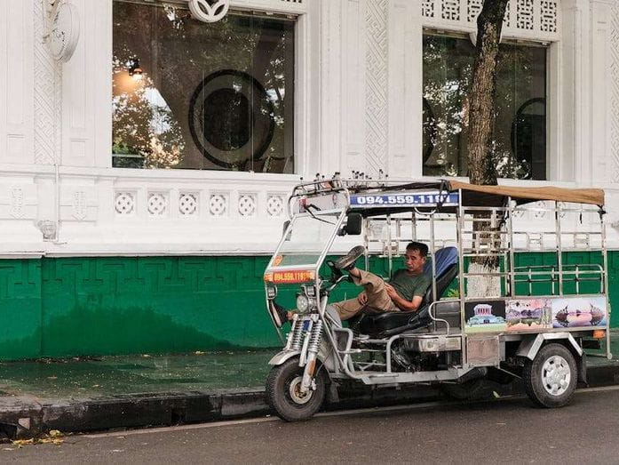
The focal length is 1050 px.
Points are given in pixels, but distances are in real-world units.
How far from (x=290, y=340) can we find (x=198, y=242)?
13.5 feet

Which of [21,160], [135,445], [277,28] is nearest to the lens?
[135,445]

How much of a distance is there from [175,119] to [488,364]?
5.57m

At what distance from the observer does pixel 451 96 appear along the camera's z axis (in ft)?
50.3

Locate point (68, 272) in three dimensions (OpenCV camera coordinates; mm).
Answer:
(-2724, 452, 11821)

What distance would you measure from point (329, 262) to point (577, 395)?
3.34 m

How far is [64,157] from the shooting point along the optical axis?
472 inches

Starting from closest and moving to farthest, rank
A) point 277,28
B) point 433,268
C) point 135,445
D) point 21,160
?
point 135,445, point 433,268, point 21,160, point 277,28

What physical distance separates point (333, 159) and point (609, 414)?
5634mm

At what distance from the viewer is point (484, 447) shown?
306 inches

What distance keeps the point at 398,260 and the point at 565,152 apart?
4173 mm

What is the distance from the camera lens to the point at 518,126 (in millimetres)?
16132

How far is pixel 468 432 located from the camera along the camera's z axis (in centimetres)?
845

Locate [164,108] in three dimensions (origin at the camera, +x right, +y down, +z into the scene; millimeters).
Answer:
(-1811, -1544, 13090)

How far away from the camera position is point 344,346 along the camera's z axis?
9.07m

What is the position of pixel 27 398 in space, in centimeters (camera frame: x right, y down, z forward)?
(-240, 141, 888)

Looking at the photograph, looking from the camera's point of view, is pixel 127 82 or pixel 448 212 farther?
pixel 127 82

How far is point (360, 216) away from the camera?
8.82m

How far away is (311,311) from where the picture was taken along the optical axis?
28.8 feet

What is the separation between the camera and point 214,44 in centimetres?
1345

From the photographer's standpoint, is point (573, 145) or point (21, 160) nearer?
point (21, 160)

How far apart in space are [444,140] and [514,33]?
81.0 inches

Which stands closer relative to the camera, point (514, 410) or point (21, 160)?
point (514, 410)
